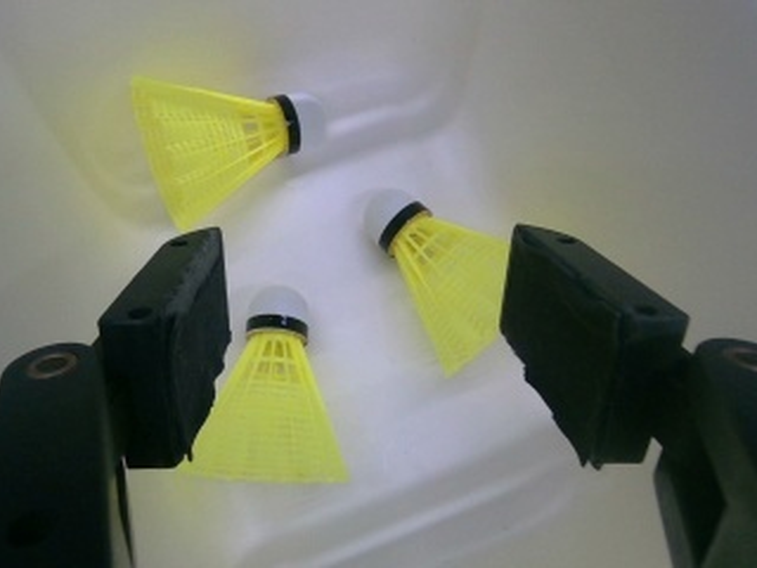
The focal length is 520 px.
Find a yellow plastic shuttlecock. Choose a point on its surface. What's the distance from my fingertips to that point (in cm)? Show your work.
Where the fingertips would meet: at (353, 262), depth ≈ 10.8 cm
Yellow plastic shuttlecock: at (266, 441), depth ≈ 20.6 cm
Ahead = object depth − fingertip depth = 20.6 − 10.8 = 9.8 cm
Right of the fingertips ≈ -3.1 cm
Down from the fingertips ≈ 6.7 cm
Total distance = √(ahead² + right² + down²) = √(9.8² + (-3.1)² + 6.7²) = 12.3 cm
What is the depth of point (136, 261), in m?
0.232
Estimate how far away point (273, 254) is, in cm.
23.9
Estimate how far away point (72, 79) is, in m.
0.182
